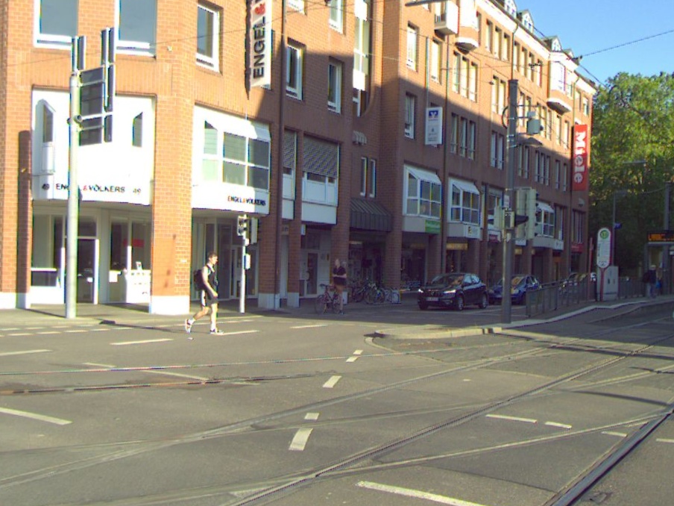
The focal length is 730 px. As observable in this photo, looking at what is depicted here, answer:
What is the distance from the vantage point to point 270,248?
1072 inches

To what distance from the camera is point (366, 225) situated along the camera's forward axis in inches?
1491

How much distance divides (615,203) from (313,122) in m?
45.9

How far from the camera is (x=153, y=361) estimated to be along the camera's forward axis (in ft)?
33.5

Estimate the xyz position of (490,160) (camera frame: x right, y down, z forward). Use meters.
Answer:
(9.47, -5.51, 46.43)

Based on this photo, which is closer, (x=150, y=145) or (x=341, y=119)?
(x=150, y=145)

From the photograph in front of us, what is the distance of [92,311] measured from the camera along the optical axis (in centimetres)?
2006

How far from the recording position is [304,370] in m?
9.73

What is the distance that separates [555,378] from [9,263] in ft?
56.8

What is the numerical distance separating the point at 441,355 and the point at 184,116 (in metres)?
14.4

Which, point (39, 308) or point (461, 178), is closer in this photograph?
point (39, 308)

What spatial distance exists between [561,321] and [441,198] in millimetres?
21414

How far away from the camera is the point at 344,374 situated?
9.55m

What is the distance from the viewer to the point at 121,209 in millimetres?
25971

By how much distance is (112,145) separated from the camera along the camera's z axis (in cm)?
2185

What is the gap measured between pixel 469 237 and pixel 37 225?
25.5 metres

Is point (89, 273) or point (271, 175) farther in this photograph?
point (271, 175)

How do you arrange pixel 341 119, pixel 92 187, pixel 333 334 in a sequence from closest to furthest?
pixel 333 334 < pixel 92 187 < pixel 341 119

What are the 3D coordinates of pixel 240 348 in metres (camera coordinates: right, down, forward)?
(-1.58, 1.48, 11.82)

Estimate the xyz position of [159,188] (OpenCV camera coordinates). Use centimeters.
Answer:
(-560, -194, 2275)

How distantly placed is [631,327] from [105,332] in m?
12.4

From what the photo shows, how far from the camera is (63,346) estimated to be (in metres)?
11.7

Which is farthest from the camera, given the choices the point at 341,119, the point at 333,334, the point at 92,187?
the point at 341,119
